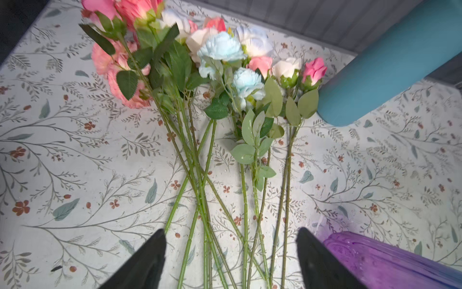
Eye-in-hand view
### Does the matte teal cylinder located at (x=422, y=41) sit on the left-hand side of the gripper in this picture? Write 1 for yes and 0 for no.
0

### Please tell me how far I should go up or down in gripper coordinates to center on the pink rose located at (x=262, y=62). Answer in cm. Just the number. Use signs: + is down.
-8.0

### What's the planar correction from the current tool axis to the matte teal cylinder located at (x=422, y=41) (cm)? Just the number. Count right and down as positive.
(24.3, -10.5)

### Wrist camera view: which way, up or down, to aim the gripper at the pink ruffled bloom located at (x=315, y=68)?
up

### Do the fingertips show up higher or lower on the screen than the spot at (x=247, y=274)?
higher

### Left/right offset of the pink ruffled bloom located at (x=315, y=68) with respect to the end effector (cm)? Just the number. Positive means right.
18.4

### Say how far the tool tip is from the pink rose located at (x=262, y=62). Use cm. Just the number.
31.8

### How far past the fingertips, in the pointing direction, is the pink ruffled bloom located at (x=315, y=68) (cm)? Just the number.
31.4

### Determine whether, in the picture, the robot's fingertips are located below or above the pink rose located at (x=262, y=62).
below

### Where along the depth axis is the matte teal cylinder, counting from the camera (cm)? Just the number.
20.3

